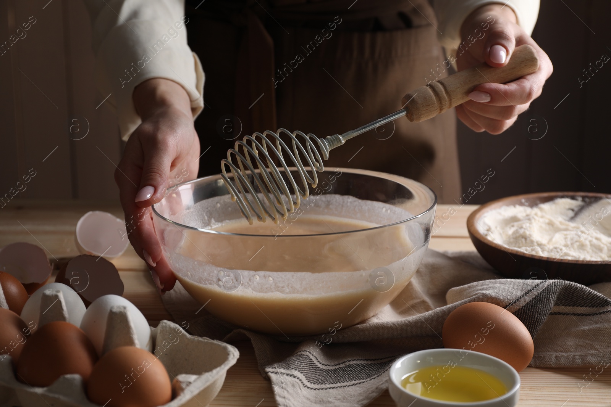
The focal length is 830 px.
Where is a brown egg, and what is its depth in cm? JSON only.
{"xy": [488, 333], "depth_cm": 55.8}
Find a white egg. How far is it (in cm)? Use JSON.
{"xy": [101, 318], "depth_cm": 51.5}
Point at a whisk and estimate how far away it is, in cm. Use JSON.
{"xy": [313, 157], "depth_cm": 59.5}
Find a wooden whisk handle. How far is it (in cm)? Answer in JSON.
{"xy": [466, 84], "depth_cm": 65.8}
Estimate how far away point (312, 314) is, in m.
0.585
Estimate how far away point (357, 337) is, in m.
0.601
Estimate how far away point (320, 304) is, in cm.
58.0
